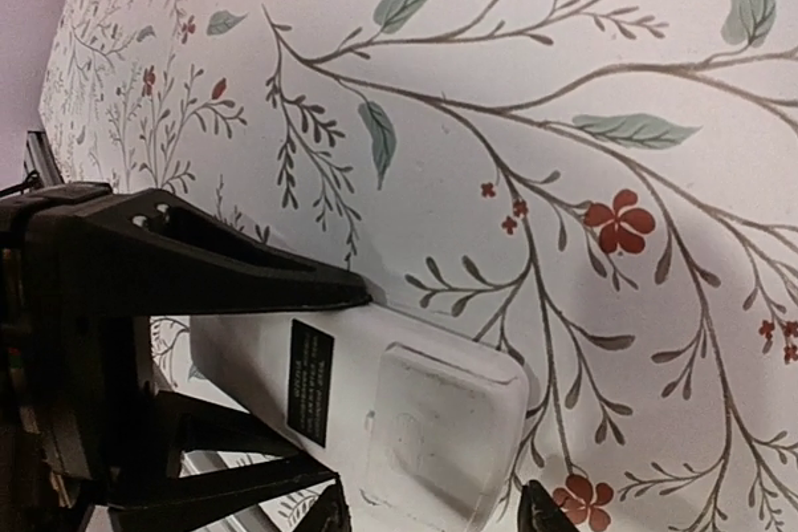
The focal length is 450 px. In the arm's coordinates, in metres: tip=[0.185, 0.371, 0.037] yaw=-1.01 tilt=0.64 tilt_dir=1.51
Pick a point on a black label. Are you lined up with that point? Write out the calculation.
Black label: pixel (310, 360)
Where the gripper would land if it went straight down: (458, 477)
Error right in the image ≈ -0.046 m
Error up in the image ≈ 0.025 m
Image right, in the arm's axes = (cos(yaw), sin(yaw)) = (cos(-1.01), sin(-1.01)) = (0.532, -0.847)
Image up, in the arm's axes = (-sin(yaw), cos(yaw)) = (0.847, 0.532)
Move = error right · image right + error up · image up = -0.046 · (0.532, -0.847) + 0.025 · (0.847, 0.532) = (-0.003, 0.052) m
Goal = tip + move = (0.185, 0.371) + (-0.003, 0.052) = (0.182, 0.423) m
Distance to move = √((-0.003)² + 0.052²) = 0.052 m
Lined up (within 0.02 m)? 0.052 ≥ 0.02, so no
